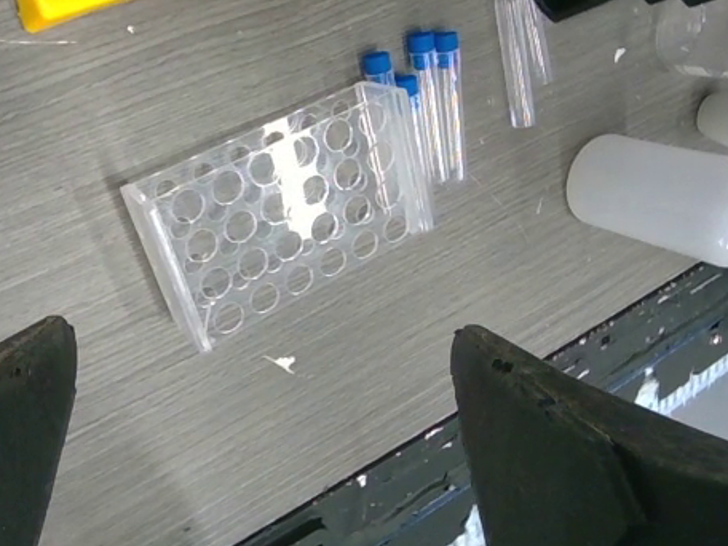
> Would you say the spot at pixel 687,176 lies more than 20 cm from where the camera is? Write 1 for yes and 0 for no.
1
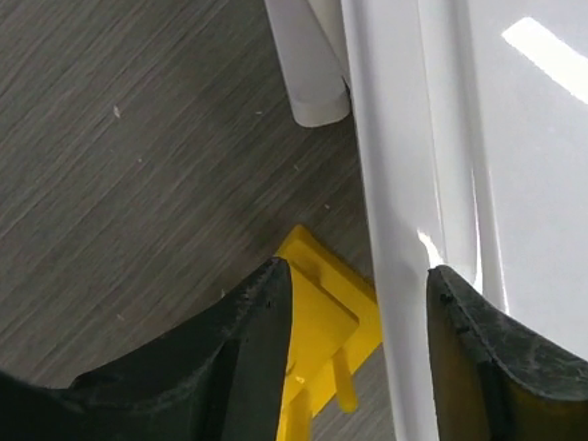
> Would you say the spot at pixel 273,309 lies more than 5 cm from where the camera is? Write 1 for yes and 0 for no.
1
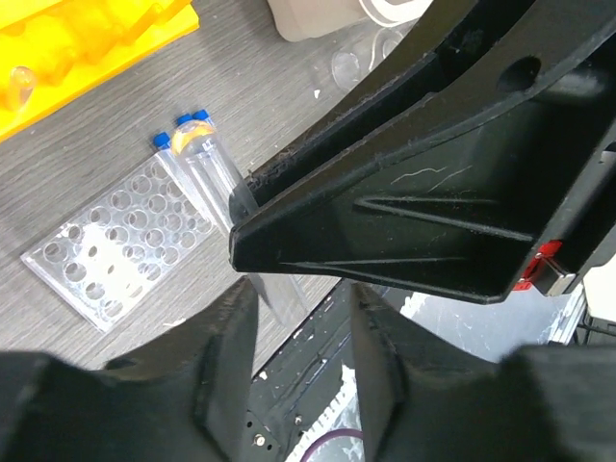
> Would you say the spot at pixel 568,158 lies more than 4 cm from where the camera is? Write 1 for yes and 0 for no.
1
